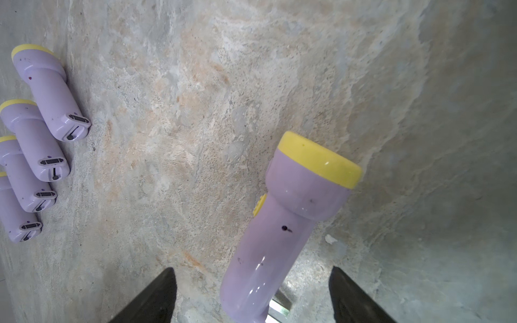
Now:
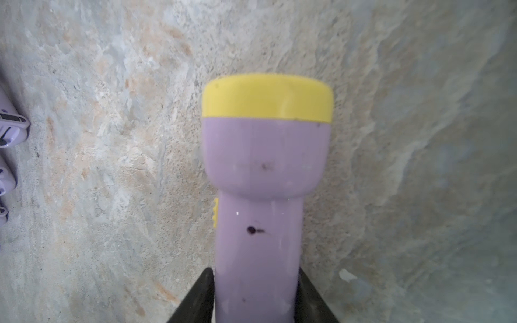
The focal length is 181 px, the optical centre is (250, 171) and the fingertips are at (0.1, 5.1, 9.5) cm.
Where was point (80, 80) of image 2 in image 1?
[140, 94]
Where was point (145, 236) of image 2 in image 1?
[179, 214]
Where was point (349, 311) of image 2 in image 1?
[331, 266]
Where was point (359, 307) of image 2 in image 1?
[338, 262]
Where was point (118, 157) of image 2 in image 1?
[164, 152]
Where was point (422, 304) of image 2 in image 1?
[380, 257]
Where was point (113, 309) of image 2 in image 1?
[143, 277]
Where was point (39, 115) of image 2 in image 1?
[101, 118]
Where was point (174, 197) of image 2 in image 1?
[207, 183]
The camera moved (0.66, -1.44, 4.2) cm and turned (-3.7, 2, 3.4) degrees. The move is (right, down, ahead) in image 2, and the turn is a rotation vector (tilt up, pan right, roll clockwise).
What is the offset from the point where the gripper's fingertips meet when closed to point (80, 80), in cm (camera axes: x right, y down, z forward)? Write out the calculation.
Same point in image 1: (140, 94)
Lens distortion: small
Without the rotation = (140, 94) rotated by (3.7, -2, -3.4) degrees = (123, 85)
Disparity in x = 123 - 80 = 43 px
Pixels from centre = 123 - 250 = -127 px
Depth = (focal length * move right - pixels from centre * move ahead) / disparity = (181 * 0.66 - (-127) * 4.2) / 43 = (119.46 - (-533.4)) / 43 = 652.86 / 43 = 15.2 cm
Right of the camera: about -14.3 cm
Down from the camera: about -7.2 cm
Offset = (right, down, depth) - fingertips = (-14.3, -7.2, 15.2) - (0.1, 5.1, 9.5) = (-14.4, -12.3, 5.7) cm
Would the fingertips close on that exact spot? no
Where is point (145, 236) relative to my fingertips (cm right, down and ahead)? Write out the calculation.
Same point in image 1: (179, 214)
Lens distortion: small
Without the rotation = (179, 214) rotated by (3.7, -2, -3.4) degrees = (175, 207)
Disparity in x = 175 - 145 = 30 px
Pixels from centre = 175 - 250 = -75 px
Depth = (focal length * move right - pixels from centre * move ahead) / disparity = (181 * 0.66 - (-75) * 4.2) / 30 = (119.46 - (-315)) / 30 = 434.46 / 30 = 14.5 cm
Right of the camera: about -8.4 cm
Down from the camera: about 4.8 cm
Offset = (right, down, depth) - fingertips = (-8.4, 4.8, 14.5) - (0.1, 5.1, 9.5) = (-8.5, -0.3, 5.0) cm
Would the fingertips close on that exact spot? no
